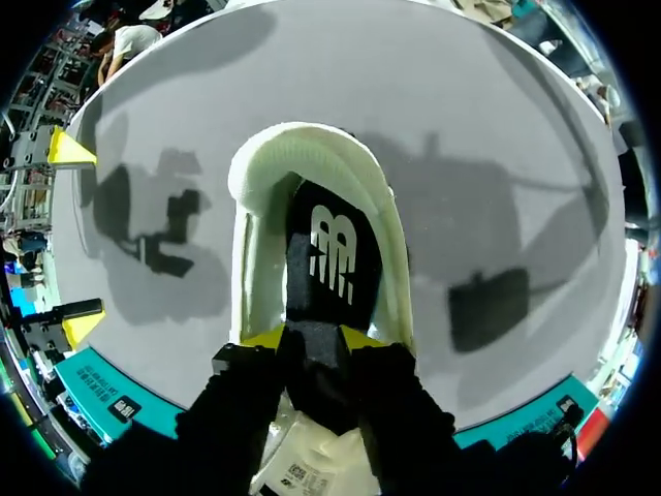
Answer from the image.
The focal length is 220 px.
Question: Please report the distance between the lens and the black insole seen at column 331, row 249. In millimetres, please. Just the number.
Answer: 132

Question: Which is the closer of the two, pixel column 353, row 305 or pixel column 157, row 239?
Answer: pixel column 353, row 305

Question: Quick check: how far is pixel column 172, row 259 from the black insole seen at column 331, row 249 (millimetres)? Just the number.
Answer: 172

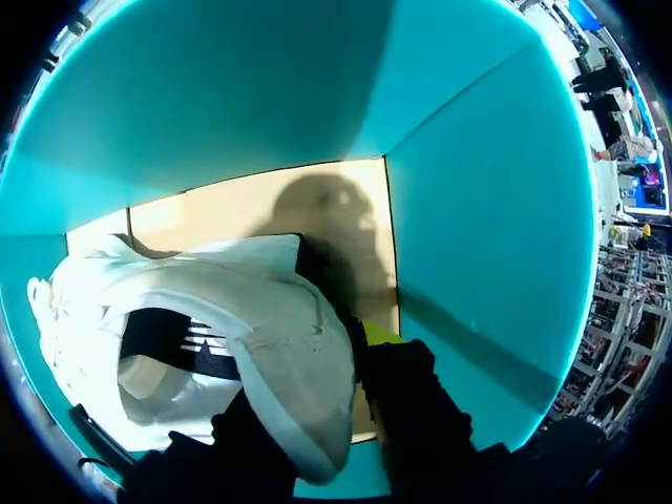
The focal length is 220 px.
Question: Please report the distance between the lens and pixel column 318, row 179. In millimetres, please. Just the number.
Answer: 144

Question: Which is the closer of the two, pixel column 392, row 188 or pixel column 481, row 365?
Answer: pixel column 481, row 365

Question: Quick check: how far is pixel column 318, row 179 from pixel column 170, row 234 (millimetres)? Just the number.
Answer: 117

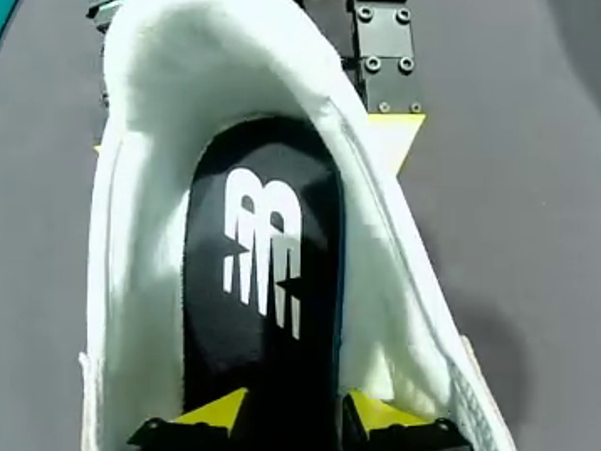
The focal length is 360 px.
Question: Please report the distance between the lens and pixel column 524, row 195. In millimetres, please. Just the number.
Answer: 162

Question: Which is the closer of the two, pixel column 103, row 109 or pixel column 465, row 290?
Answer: pixel column 465, row 290

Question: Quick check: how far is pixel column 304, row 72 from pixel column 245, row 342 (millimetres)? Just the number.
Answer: 93

